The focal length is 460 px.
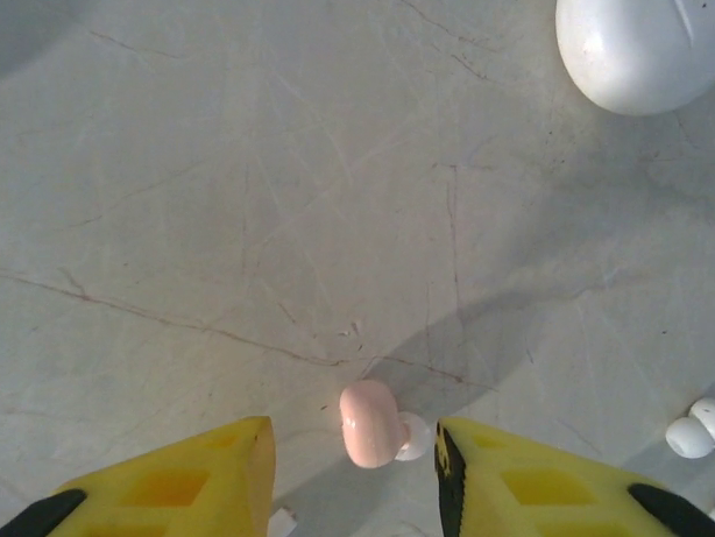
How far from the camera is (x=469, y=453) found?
0.242ft

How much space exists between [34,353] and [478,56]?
0.125 meters

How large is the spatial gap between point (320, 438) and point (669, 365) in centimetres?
11.7

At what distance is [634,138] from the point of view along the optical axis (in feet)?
0.436

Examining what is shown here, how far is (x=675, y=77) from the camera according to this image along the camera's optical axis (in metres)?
0.110

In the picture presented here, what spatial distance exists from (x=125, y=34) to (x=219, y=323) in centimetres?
6.5

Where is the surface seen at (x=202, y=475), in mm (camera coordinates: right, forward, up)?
(-24, 69, -32)

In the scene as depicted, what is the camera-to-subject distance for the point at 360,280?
11.5 cm

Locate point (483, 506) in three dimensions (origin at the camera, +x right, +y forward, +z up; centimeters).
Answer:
(1.7, 6.3, -3.3)

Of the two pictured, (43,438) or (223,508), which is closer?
(223,508)

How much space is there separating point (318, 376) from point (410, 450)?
0.114ft

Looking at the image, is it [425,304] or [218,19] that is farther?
[425,304]

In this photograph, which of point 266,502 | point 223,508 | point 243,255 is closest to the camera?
point 223,508

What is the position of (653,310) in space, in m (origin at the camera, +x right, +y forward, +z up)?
(0.094, 0.145, -0.013)

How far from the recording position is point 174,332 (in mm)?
104

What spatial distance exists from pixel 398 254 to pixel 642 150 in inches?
3.18

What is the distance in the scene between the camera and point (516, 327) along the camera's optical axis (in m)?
0.131

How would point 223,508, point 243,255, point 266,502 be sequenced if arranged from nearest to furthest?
point 223,508 → point 266,502 → point 243,255

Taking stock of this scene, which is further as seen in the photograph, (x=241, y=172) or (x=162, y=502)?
(x=241, y=172)

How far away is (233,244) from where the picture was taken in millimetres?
105

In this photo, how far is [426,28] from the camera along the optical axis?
11.0cm

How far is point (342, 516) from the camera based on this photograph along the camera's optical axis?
12.4cm

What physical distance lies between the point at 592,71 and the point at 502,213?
0.040 m
